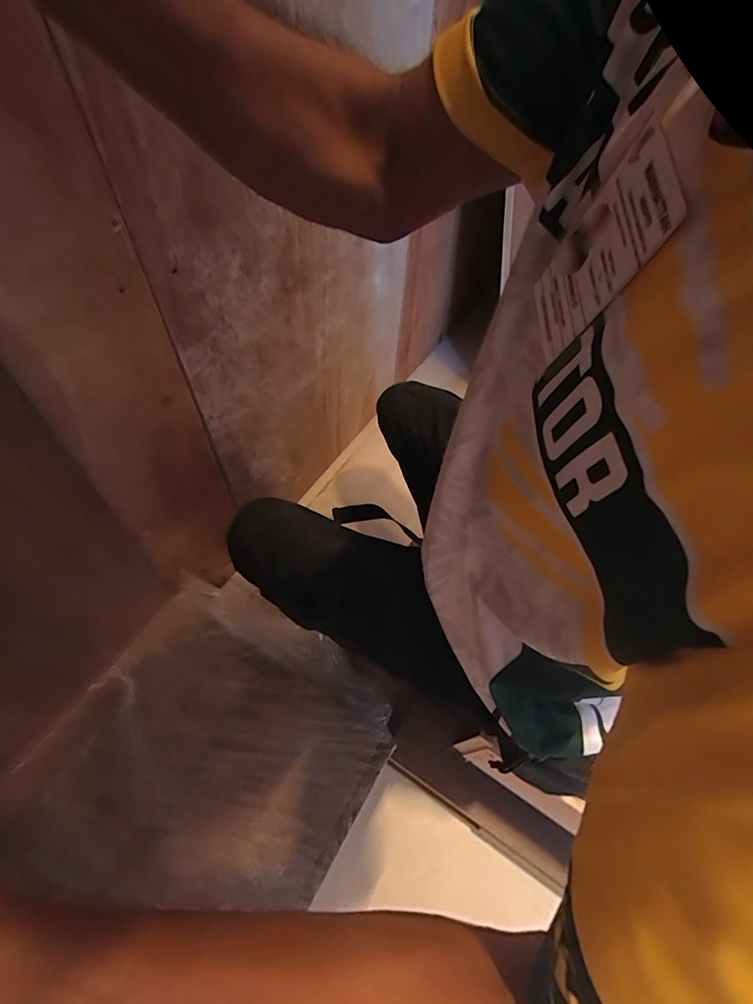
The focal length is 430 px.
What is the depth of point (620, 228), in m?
0.193
